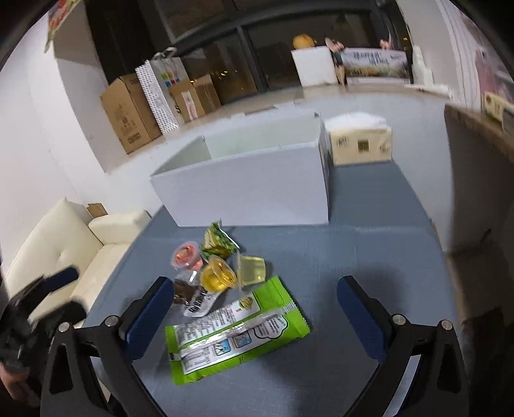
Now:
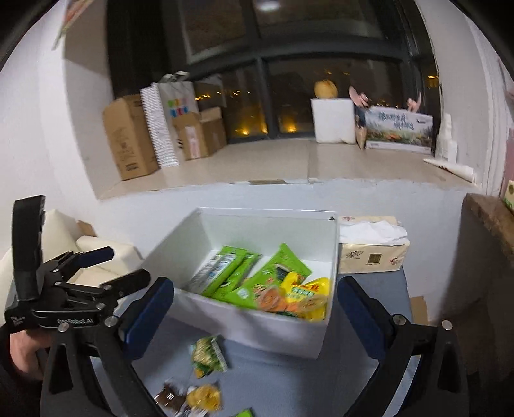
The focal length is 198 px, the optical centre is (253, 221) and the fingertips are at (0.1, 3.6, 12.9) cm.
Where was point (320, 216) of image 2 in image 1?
[306, 114]
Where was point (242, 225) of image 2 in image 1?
[241, 139]
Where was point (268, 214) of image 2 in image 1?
[262, 124]
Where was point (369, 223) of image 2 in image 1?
[349, 115]
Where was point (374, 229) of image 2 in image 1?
[355, 118]
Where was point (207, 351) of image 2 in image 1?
[215, 234]
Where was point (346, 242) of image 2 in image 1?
[332, 130]
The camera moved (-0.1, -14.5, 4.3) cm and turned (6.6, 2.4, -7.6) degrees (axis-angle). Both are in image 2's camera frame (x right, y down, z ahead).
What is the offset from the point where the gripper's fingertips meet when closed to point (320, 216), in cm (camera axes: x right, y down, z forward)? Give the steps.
Match in image 1: (306, 114)
Lens distortion: too large to triangulate
Depth by eye ≈ 32.2 cm
Right of the camera ≈ 11.4 cm
Down from the camera ≈ -0.8 cm
Offset = (right, down, depth) - fingertips = (11.4, -0.8, 32.2) - (0.1, 3.6, 12.9) = (11.3, -4.4, 19.3) cm
Between the fingers? no
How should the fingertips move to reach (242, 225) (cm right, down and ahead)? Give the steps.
Match in image 1: (241, 139)
Lens distortion: too large to triangulate
Depth by eye ≈ 39.4 cm
Right of the camera = (x - centre x) × depth / focal length = (242 - 253) × 39.4 / 198 = -2.2 cm
Down from the camera = (y - centre y) × depth / focal length = (225 - 221) × 39.4 / 198 = 0.8 cm
Offset = (right, down, depth) - fingertips = (-2.2, 0.8, 39.4) - (0.1, 3.6, 12.9) = (-2.3, -2.8, 26.5) cm
Between the fingers? no
